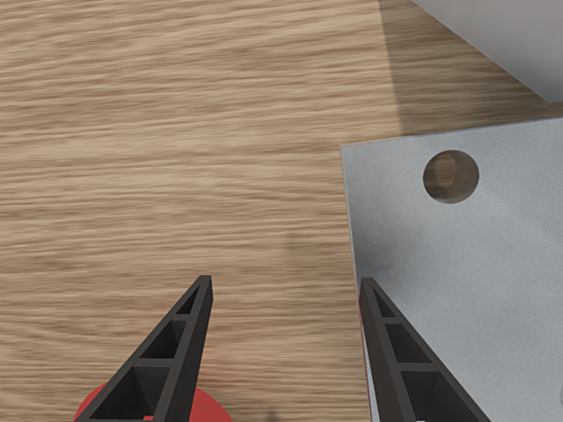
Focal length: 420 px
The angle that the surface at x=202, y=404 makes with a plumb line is 0 degrees.
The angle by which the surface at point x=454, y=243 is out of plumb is 90 degrees.
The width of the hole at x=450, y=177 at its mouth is 16 mm.
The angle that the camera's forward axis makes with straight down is 12 degrees.
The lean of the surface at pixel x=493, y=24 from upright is 0 degrees.
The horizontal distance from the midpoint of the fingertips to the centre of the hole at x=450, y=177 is 55 mm.
